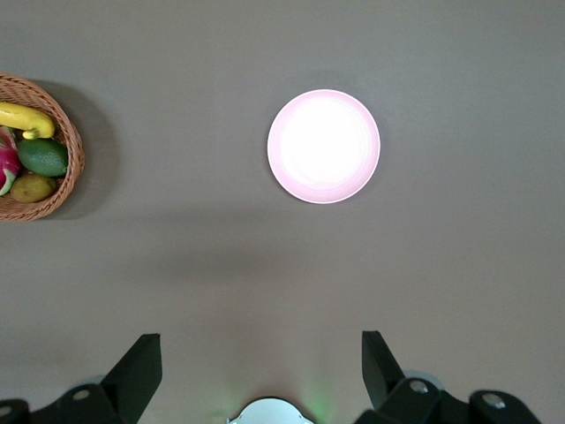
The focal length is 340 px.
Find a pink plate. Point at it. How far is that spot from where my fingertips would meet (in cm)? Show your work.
Where the fingertips would meet: pixel (262, 337), depth: about 16.4 cm
Pink plate: pixel (325, 145), depth: about 61.9 cm
Ahead = object depth - fingertip depth = 61.9 - 16.4 = 45.5 cm
Right of the fingertips: about 8.4 cm
Down from the fingertips: about -18.3 cm
Straight-line distance = sqrt(ahead^2 + right^2 + down^2) = sqrt(45.5^2 + 8.4^2 + (-18.3)^2) = 49.8 cm
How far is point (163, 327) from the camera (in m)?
0.694
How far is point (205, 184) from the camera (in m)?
0.640
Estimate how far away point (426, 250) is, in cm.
65.9
